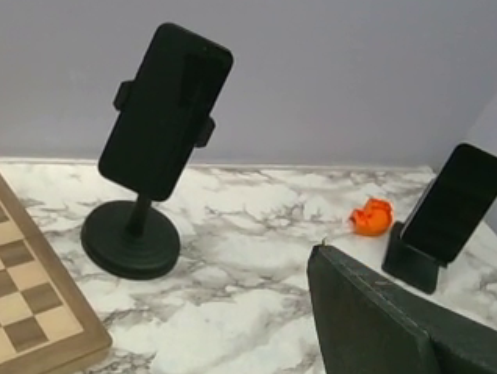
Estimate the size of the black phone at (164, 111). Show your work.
Actual span ≈ 14.6 cm
Endpoints: (128, 189), (200, 36)
Apparent span = sqrt((200 - 128)^2 + (189 - 36)^2) = 169 px
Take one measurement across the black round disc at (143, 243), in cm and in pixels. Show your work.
Actual span ≈ 10.8 cm
Endpoints: (83, 228), (179, 253)
Apparent span = sqrt((179 - 83)^2 + (253 - 228)^2) = 99 px
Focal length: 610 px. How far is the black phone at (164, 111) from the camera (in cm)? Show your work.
Distance = focal length * actual span / apparent span = 610 * 14.6 / 169 = 52.7 cm
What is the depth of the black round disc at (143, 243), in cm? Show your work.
Distance = focal length * actual span / apparent span = 610 * 10.8 / 99 = 66.5 cm
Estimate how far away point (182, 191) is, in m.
0.79
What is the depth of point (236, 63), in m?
0.76
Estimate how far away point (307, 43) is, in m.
0.77
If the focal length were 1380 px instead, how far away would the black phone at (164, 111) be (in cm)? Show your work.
Distance = focal length * actual span / apparent span = 1380 * 14.6 / 169 = 119.2 cm
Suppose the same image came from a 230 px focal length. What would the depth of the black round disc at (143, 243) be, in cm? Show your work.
Distance = focal length * actual span / apparent span = 230 * 10.8 / 99 = 25.1 cm
